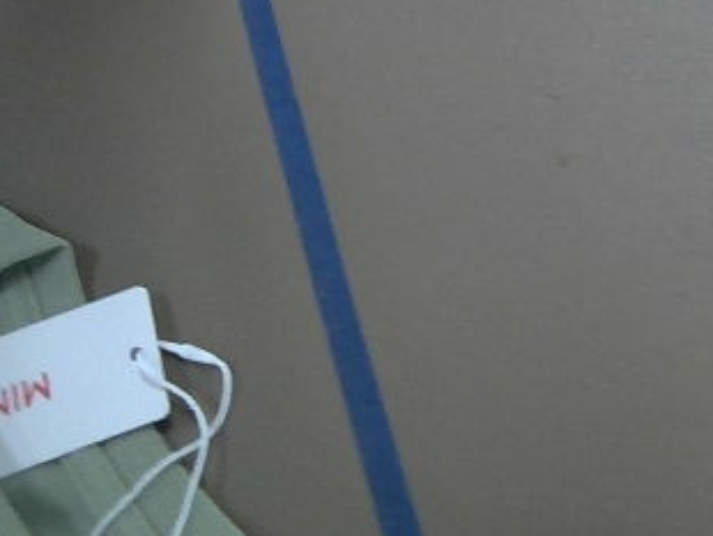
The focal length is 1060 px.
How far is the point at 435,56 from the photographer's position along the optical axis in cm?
31.6

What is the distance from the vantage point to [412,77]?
316 millimetres

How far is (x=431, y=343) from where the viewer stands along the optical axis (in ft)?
0.943

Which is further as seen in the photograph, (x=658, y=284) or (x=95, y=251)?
(x=95, y=251)

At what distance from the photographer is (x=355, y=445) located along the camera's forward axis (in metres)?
0.285

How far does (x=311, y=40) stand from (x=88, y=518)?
0.152 meters

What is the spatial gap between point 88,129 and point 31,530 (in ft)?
0.394

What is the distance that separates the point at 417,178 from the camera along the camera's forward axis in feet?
1.000

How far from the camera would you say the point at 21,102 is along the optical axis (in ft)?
1.161

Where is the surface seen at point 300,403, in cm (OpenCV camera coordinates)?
(-1.5, 3.6, 29.3)

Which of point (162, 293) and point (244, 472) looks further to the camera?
point (162, 293)

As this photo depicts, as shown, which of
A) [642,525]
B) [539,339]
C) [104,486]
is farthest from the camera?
[104,486]

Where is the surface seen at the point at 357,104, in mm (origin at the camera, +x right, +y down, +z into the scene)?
(0, -49, 318)

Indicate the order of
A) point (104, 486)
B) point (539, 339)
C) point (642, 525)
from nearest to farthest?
point (642, 525) < point (539, 339) < point (104, 486)

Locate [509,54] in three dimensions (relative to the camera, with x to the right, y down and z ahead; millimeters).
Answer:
(45, -63, 309)

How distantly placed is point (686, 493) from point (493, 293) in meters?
0.071

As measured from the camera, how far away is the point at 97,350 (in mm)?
314

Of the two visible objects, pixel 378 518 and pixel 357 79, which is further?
pixel 357 79

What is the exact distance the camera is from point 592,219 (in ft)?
0.936

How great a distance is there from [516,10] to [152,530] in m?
0.178

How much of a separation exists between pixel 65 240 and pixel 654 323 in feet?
0.573

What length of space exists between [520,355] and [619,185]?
0.054 m

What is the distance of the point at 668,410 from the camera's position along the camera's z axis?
26.4 centimetres
